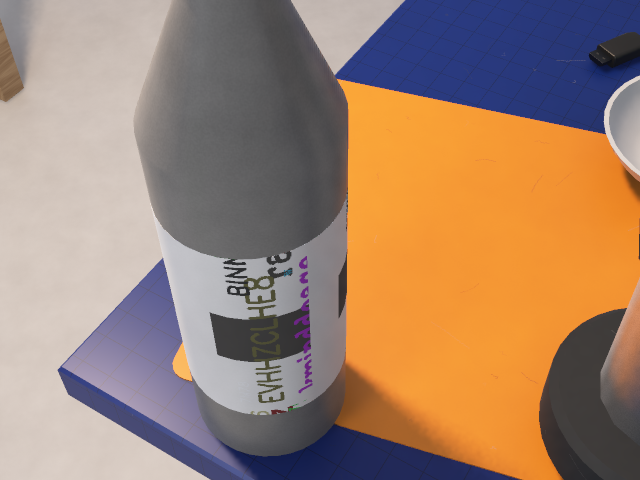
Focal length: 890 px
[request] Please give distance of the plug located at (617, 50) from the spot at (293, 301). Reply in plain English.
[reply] Roughly 38.4 centimetres in a straight line.
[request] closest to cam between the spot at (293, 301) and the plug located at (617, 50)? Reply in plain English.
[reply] The spot at (293, 301) is closest.
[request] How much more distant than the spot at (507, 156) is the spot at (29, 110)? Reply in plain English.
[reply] That's about 114.1 centimetres.
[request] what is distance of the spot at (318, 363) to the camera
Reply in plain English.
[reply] About 38.5 centimetres from the camera.
